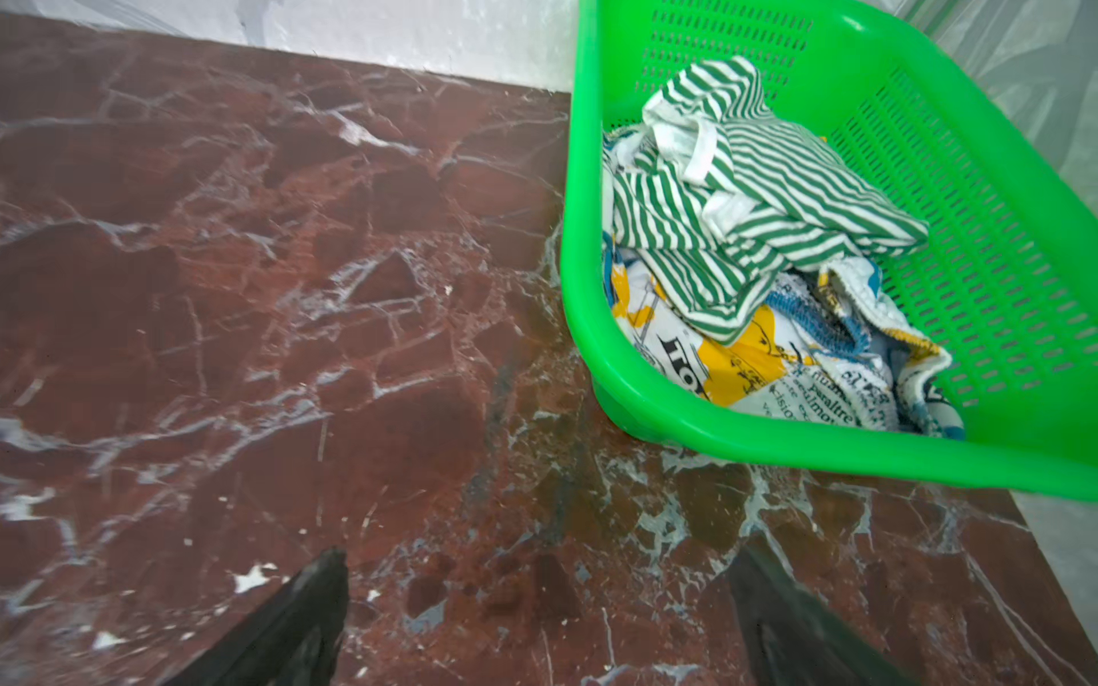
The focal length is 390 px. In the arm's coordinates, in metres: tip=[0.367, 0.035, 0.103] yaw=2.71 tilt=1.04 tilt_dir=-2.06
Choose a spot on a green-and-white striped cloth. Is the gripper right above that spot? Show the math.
Green-and-white striped cloth: at (761, 202)
Going straight down, the gripper lands at: (510, 585)
Error right in the image ~ 0.145 m
Error up in the image ~ 0.186 m
Image right, in the arm's axes = (cos(yaw), sin(yaw)) = (cos(2.71), sin(2.71)) = (-0.908, 0.418)
Image up, in the arm's axes = (-sin(yaw), cos(yaw)) = (-0.418, -0.908)
Move = error right * image right + error up * image up = 0.145 * (-0.908, 0.418) + 0.186 * (-0.418, -0.908) = (-0.209, -0.108) m
Goal = tip + move = (0.367, 0.035) + (-0.209, -0.108) = (0.158, -0.073) m
Length of the move = sqrt((-0.209)**2 + (-0.108)**2) = 0.235 m
Lined up (within 0.02 m)? 0.235 >= 0.02, so no
